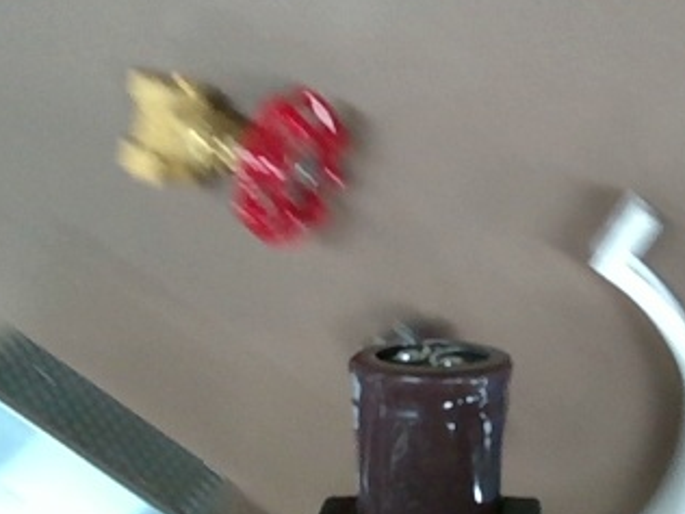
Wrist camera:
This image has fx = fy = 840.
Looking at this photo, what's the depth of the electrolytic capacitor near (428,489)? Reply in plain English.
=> 5.5 inches or so.
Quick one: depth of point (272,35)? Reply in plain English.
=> The camera is 11.9 inches from point (272,35).
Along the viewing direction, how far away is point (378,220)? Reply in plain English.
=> 12.2 inches or so.
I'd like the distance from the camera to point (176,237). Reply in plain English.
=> Looks like 13.0 inches.
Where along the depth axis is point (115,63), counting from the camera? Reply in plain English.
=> Estimated at 12.5 inches.
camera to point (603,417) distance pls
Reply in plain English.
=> Roughly 12.1 inches from the viewpoint.
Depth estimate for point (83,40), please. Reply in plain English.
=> Close to 12.5 inches.
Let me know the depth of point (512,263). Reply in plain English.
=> The camera is 11.9 inches from point (512,263).
